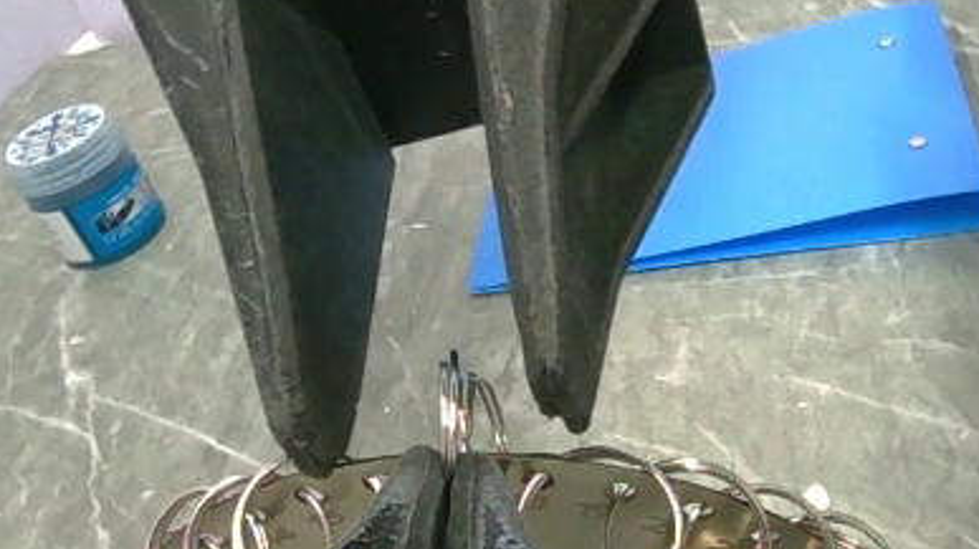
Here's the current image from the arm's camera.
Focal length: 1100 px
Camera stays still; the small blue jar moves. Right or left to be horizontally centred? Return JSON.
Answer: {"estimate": "right"}
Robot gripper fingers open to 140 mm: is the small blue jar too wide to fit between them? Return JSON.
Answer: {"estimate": false}
